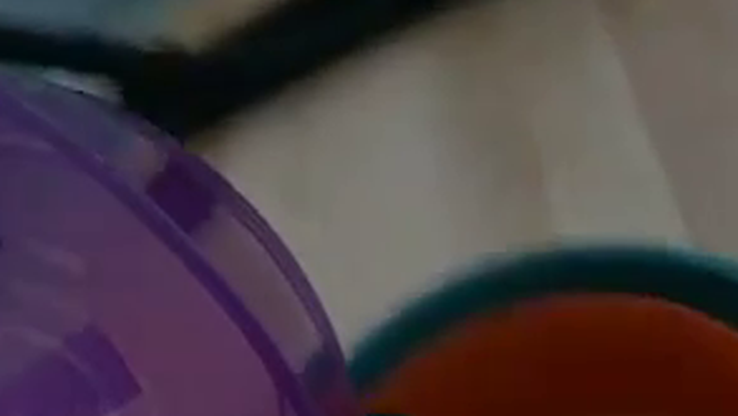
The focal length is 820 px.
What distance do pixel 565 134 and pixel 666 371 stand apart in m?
0.193

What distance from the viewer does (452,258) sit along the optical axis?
369 millimetres

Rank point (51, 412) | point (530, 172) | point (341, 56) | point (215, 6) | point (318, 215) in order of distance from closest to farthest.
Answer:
point (51, 412)
point (530, 172)
point (318, 215)
point (341, 56)
point (215, 6)

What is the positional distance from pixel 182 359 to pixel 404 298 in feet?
0.837

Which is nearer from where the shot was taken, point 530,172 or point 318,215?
point 530,172

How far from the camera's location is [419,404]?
0.212 meters

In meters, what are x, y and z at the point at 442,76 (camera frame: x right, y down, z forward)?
(0.037, -0.068, 0.455)

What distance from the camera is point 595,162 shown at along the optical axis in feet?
1.197

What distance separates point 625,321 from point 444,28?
30.7 centimetres

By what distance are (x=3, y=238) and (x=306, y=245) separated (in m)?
0.311

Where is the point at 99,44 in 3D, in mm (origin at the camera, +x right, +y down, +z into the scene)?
(-162, -98, 486)

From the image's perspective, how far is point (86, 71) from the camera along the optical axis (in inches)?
19.03

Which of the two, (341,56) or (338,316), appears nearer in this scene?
(338,316)

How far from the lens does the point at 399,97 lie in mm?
464

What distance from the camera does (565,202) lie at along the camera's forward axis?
0.358 metres

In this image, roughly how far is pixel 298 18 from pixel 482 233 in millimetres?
244

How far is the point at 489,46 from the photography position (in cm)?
45.1

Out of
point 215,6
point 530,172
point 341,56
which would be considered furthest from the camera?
point 215,6

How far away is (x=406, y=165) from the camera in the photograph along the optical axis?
425 millimetres

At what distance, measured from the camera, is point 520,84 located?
42.1 cm

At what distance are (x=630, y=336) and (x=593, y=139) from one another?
18.2cm

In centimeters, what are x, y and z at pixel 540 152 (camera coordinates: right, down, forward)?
(7.5, -2.4, 38.4)
